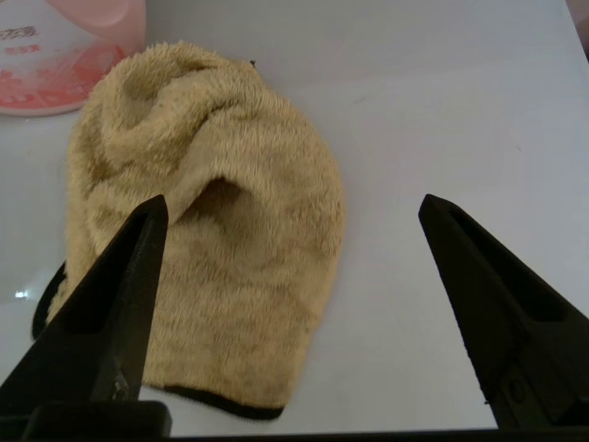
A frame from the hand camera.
Pixel (559, 104) from the towel near (207, 232), distance in cm?
=> 22.4
Can you tell how far the towel near (207, 232) is from the camera in cm?
=> 14.9
Could you tell me how far apart pixel (460, 100) and pixel (35, 93) really are in cm?
=> 22.2
